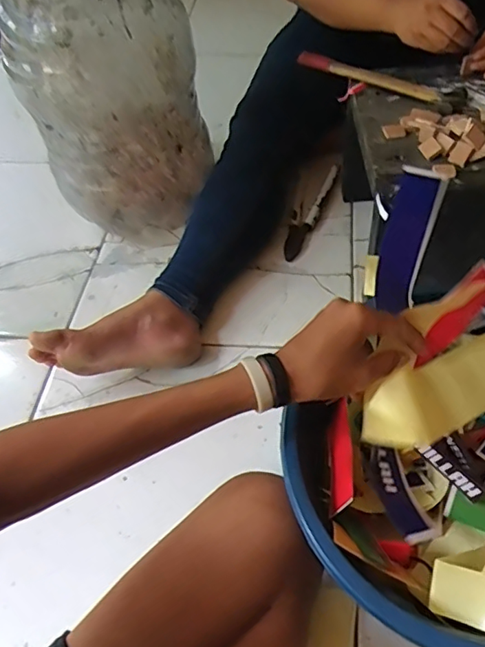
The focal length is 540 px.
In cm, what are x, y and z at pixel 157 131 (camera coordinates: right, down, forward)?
(-11.3, -25.8, 74.0)

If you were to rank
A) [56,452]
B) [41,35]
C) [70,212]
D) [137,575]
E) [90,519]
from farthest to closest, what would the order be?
[70,212]
[41,35]
[90,519]
[137,575]
[56,452]

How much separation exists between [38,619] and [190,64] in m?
0.67

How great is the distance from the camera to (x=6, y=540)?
0.58 meters

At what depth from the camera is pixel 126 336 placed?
66.1 cm

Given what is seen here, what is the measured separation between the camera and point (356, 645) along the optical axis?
19.40 inches

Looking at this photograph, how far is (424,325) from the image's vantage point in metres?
0.48

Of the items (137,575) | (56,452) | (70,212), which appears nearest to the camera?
(56,452)

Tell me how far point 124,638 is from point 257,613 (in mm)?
108

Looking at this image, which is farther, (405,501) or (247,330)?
(247,330)

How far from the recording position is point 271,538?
459mm

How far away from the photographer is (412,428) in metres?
0.42

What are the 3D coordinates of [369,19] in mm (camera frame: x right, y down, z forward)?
(192, -456, 804)

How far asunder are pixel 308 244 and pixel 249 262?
0.10m

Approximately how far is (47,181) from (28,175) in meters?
0.06

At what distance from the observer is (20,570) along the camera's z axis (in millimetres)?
569

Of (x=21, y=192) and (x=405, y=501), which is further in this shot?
(x=21, y=192)

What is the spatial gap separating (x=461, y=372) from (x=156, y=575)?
337mm

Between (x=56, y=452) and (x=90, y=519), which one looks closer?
(x=56, y=452)

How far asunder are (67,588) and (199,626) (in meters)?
0.20

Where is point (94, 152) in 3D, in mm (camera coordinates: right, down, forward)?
(-197, -229, 743)

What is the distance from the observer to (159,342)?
676 millimetres

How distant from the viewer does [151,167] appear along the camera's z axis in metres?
0.78
